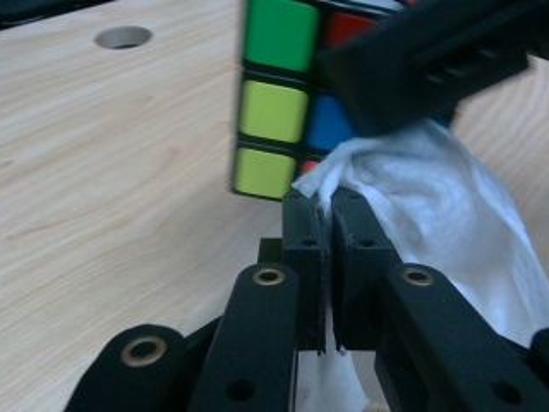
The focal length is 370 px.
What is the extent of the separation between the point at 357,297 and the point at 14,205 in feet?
0.650

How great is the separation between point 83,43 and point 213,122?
6.78 inches

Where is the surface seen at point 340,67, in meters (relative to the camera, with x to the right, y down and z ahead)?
(0.022, -0.045, 0.120)

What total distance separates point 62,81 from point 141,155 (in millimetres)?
118

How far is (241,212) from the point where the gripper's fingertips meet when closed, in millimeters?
90

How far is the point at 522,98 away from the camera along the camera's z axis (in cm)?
28.2

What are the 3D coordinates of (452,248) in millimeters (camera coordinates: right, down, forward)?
(52, 12, 108)

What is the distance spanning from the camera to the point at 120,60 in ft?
1.020

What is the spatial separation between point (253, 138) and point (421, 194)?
0.069 metres

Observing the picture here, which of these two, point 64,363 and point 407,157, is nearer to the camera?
point 407,157

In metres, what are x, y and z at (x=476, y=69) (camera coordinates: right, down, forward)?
(0.063, -0.042, 0.113)

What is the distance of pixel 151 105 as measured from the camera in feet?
0.872

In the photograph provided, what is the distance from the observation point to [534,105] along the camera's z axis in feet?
0.903

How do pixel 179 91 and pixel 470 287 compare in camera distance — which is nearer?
pixel 470 287

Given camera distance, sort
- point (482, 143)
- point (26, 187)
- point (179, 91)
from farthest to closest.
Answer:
point (179, 91)
point (482, 143)
point (26, 187)

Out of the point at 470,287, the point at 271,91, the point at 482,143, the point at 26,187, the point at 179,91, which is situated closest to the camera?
the point at 470,287

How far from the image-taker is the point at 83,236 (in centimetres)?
18.6

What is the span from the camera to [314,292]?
80 mm

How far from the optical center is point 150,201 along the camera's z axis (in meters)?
0.202

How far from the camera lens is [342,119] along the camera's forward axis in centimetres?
14.0

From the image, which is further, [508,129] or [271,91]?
[508,129]

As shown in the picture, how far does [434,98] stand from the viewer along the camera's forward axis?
4.76 inches

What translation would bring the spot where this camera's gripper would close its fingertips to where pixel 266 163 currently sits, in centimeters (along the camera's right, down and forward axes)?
(-1.6, -2.5, 4.2)

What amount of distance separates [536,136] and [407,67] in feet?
0.629

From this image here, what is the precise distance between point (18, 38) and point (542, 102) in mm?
444

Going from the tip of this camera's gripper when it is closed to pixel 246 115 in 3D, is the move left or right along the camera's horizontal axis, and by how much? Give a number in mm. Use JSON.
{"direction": "left", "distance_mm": 24}

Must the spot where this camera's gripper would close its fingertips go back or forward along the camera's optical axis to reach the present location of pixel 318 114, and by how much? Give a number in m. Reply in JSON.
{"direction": "forward", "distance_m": 0.027}
